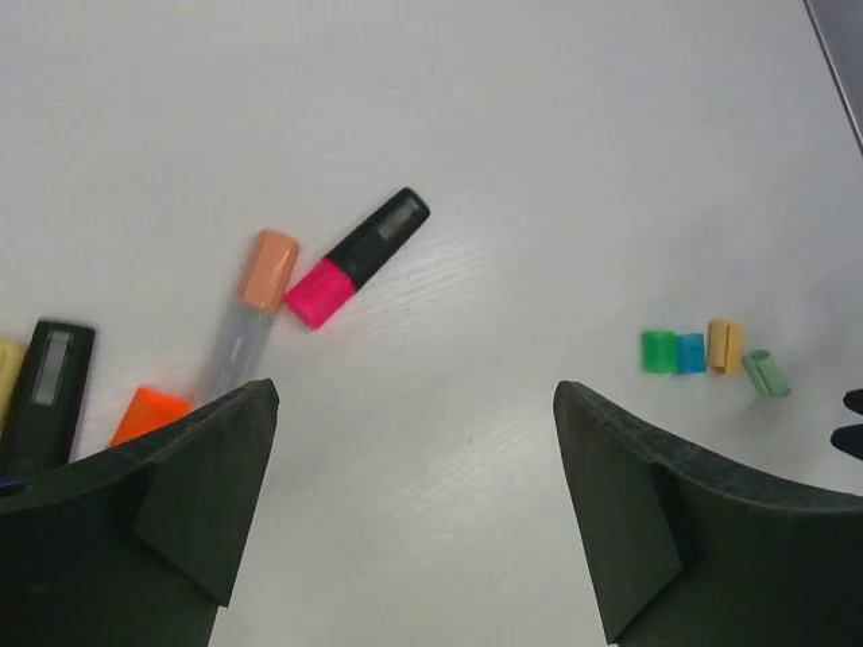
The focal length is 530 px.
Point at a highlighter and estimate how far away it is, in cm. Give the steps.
Pixel: (370, 245)
Edges: (341, 239), (374, 273)
Size in the image = √((374 − 341)² + (273 − 239)²) = 47 px
True size ≈ 2.6 cm
Distance = focal length × true size / size in the image = 530 × 2.6 / 47 = 29.3 cm
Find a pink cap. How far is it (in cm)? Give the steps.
Pixel: (325, 289)
Edges: (298, 314), (343, 272)
Size in the image = √((343 − 298)² + (314 − 272)²) = 62 px
True size ≈ 3.4 cm
Distance = focal length × true size / size in the image = 530 × 3.4 / 62 = 29.1 cm
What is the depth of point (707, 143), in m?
0.44
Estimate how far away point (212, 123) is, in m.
0.29
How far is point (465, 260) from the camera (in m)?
0.34
